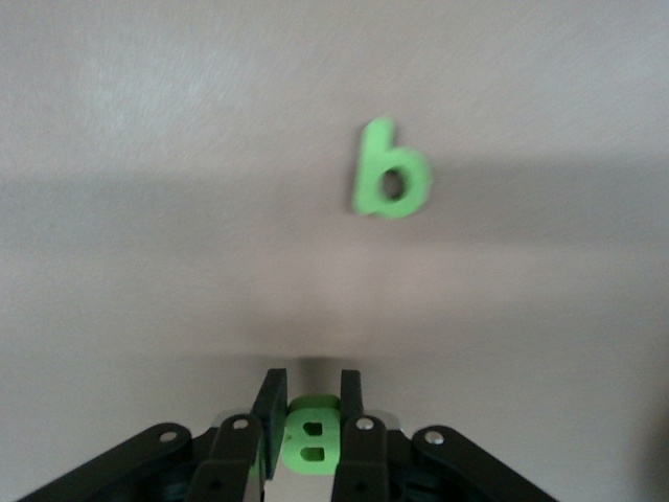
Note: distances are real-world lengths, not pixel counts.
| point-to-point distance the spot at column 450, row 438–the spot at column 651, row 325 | 11 cm |
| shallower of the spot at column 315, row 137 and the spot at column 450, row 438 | The spot at column 450, row 438 |
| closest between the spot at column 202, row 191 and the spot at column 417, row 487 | The spot at column 417, row 487 |
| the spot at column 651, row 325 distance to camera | 16 cm |
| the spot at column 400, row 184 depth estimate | 15 cm |
